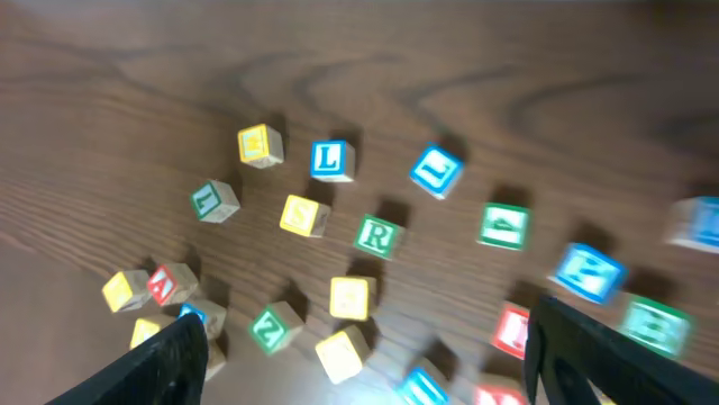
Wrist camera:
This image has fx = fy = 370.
For the yellow-faced cube near 351,288 to get to the green-edged cube near 506,221, it must be dragged across the image to the right.
the location of the blue cube near 435,173 relative to the yellow-faced cube near 351,288, in camera left/right, up/down, forward/back: 0.065 m right, 0.090 m up and 0.009 m back
The green-edged cube near 506,221 is the target; the vertical direction the yellow-faced cube near 351,288 needs to travel in the image is up.
